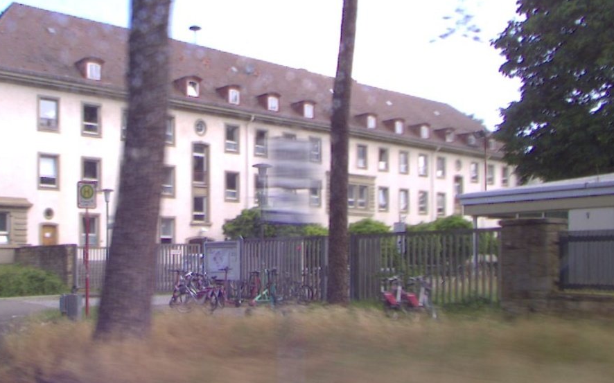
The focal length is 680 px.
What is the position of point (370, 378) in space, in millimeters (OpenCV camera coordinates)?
(570, 1652, 6307)

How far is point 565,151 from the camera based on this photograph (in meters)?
36.0

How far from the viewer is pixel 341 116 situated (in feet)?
59.8

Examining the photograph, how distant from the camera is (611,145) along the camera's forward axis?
3452 cm

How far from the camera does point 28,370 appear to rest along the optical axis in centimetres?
819

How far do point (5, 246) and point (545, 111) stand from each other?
29.9 meters

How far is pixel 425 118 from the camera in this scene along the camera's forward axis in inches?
3025

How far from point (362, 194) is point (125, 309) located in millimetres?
55105

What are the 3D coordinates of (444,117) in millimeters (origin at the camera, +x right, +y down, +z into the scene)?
(14891, -7782, 80837)

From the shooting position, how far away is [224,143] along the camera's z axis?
50.9 meters

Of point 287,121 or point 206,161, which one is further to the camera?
point 287,121

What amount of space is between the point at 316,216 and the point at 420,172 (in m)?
64.6

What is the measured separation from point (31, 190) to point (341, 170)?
91.0ft

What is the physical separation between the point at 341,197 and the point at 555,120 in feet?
65.8

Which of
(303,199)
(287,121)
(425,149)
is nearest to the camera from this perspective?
(303,199)

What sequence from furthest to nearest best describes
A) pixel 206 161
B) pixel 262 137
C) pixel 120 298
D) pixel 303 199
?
pixel 262 137
pixel 206 161
pixel 120 298
pixel 303 199

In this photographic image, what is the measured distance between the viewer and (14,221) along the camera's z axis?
1525 inches

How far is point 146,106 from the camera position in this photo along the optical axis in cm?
965

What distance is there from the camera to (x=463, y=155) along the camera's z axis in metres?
73.6

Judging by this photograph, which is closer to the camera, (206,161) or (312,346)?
(312,346)

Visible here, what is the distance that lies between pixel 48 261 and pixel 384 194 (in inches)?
1411

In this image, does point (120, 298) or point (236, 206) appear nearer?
point (120, 298)

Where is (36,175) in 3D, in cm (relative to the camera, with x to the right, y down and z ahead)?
(-1658, -106, 4000)
